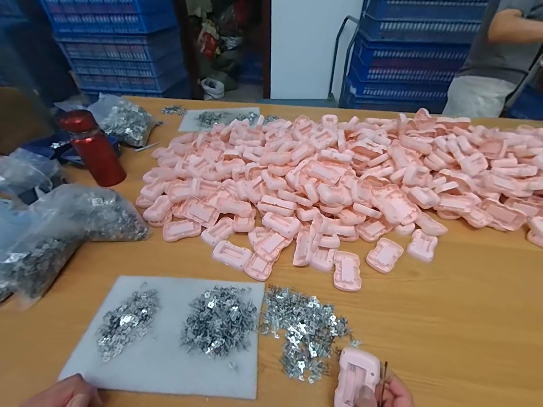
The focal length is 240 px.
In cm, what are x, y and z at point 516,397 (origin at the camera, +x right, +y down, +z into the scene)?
(37.6, 29.9, 36.9)

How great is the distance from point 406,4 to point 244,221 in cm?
235.5

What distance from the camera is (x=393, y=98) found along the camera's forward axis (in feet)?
7.932

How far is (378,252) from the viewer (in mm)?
552

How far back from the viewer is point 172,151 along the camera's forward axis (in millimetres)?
882

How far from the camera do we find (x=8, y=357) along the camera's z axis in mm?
408

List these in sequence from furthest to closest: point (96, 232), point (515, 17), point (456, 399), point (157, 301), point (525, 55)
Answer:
point (525, 55)
point (515, 17)
point (96, 232)
point (157, 301)
point (456, 399)

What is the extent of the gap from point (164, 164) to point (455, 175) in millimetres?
900

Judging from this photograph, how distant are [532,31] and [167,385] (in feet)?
5.293

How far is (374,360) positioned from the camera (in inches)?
13.39

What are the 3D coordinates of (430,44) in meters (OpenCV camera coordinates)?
(1.379, -1.379, 2.077)

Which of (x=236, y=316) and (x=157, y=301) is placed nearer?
(x=236, y=316)

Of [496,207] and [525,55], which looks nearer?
[496,207]

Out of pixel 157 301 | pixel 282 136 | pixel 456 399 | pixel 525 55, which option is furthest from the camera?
pixel 525 55

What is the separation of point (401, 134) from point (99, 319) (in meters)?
0.912

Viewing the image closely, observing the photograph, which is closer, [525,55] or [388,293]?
[388,293]

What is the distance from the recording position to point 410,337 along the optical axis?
0.445m

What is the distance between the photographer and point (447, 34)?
2.021 metres

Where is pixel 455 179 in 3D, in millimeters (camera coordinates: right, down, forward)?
(497, -65, 648)

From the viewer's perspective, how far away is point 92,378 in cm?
38.2

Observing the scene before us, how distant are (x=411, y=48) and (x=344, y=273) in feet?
7.994

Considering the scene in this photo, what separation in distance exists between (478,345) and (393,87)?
8.202ft

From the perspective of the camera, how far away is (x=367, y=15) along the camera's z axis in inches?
82.54
